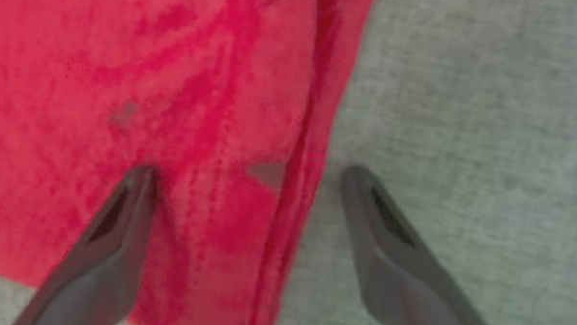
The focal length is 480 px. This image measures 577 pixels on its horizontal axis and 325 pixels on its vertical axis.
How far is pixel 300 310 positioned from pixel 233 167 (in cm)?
3.6

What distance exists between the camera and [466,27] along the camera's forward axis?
9.5 centimetres

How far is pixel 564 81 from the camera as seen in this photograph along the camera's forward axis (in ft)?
0.316

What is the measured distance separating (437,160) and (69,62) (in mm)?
80

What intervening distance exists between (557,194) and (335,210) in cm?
4.4

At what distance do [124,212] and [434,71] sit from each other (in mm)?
66

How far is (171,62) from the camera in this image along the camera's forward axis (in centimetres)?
9.6

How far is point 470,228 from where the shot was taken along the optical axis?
101 millimetres

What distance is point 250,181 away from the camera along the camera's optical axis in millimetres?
97

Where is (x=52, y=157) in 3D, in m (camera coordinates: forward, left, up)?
(0.100, 0.052, 0.001)

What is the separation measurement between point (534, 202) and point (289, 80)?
0.055 meters

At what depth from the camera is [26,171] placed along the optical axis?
3.99 inches

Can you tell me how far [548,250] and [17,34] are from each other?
4.77 inches

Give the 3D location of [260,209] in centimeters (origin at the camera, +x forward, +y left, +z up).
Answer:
(9.9, 0.6, -1.0)

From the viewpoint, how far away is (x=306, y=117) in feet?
0.318

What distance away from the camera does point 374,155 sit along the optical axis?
9.9 centimetres

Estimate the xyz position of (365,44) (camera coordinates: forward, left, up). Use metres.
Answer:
(0.096, -0.015, 0.024)

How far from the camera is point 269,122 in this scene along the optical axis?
9.4 centimetres
